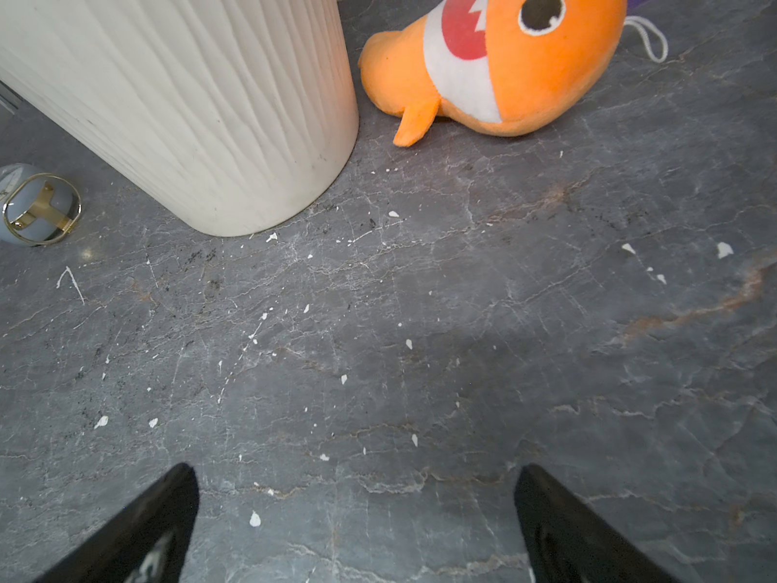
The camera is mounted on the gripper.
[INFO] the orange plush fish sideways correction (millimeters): right by 89
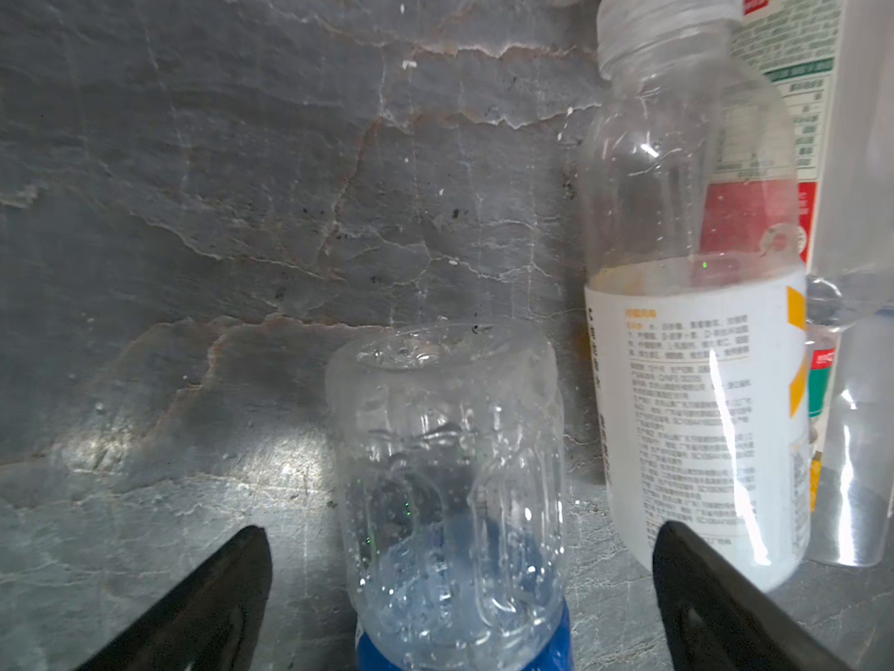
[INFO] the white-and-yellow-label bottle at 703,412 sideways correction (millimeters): right by 72
